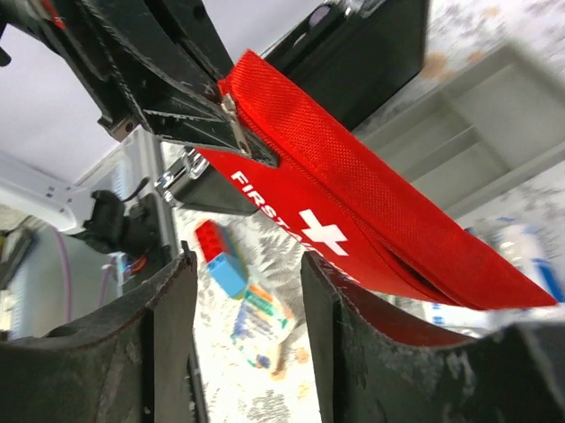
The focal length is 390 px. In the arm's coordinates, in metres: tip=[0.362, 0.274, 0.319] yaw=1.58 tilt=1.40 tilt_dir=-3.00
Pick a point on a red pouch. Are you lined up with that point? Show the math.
Red pouch: pixel (333, 194)
Spot straight below the gripper: (439, 352)
Error right in the picture: about 0.026 m (as if seen from straight overhead; perspective puts the point's pixel left of the landing spot)
Error up in the picture: about 0.032 m
Picture right, in the arm's axes = (cos(yaw), sin(yaw)) = (cos(1.58), sin(1.58)) = (-0.009, 1.000)
Picture up, in the arm's axes = (-sin(yaw), cos(yaw)) = (-1.000, -0.009)
Move = error right * picture right + error up * picture up = 0.026 * (-0.009, 1.000) + 0.032 * (-1.000, -0.009) = (-0.032, 0.026) m
Target = tip + move = (0.362, 0.274) + (-0.032, 0.026) = (0.330, 0.300) m
Length of the move = sqrt((-0.032)^2 + 0.026^2) = 0.041 m
Lined up (within 0.02 m)? 0.041 >= 0.02, so no
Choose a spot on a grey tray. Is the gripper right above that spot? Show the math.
Grey tray: pixel (508, 118)
Spot straight below the gripper: (439, 352)
Error right in the picture: about 0.121 m
Error up in the picture: about 0.233 m
Picture right, in the arm's axes = (cos(yaw), sin(yaw)) = (cos(1.58), sin(1.58)) = (-0.009, 1.000)
Picture up, in the arm's axes = (-sin(yaw), cos(yaw)) = (-1.000, -0.009)
Move = error right * picture right + error up * picture up = 0.121 * (-0.009, 1.000) + 0.233 * (-1.000, -0.009) = (-0.234, 0.119) m
Target = tip + move = (0.362, 0.274) + (-0.234, 0.119) = (0.128, 0.393) m
Length of the move = sqrt((-0.234)^2 + 0.119^2) = 0.263 m
Lined up (within 0.02 m)? 0.263 >= 0.02, so no
